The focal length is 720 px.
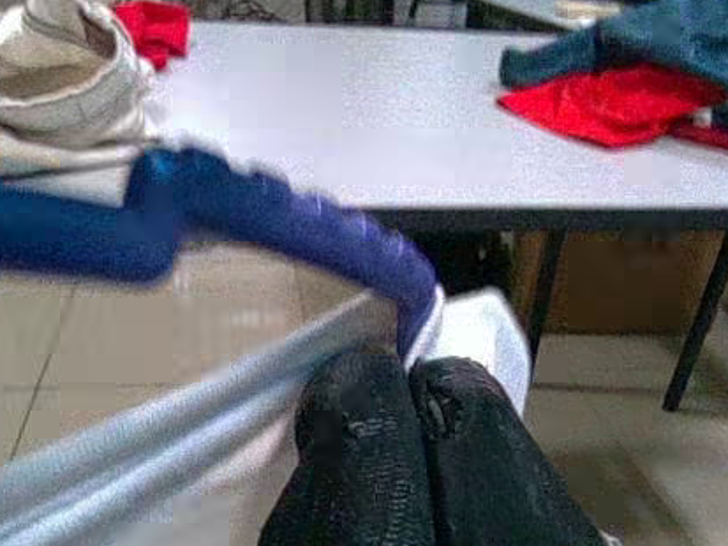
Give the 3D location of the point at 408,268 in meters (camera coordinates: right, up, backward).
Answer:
(0.006, 0.000, -0.102)

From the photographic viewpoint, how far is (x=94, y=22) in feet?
1.379

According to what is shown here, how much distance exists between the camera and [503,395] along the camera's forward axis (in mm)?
81

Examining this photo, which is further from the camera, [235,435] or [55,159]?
[55,159]

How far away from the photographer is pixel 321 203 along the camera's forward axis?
0.091 metres

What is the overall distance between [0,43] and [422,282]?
0.446m

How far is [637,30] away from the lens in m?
0.677

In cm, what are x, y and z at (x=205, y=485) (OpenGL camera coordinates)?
(-2.2, -2.9, -9.4)

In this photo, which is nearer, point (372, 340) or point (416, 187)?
point (372, 340)

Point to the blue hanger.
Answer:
(219, 212)

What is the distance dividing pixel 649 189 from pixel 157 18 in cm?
48.7

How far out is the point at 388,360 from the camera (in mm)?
85

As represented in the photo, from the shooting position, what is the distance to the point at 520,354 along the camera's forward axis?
0.369ft

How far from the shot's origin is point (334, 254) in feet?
0.299

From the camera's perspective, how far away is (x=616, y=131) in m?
0.627

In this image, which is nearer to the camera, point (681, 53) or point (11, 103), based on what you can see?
point (11, 103)

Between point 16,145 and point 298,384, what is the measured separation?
38.1 cm

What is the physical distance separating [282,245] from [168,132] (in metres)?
0.452
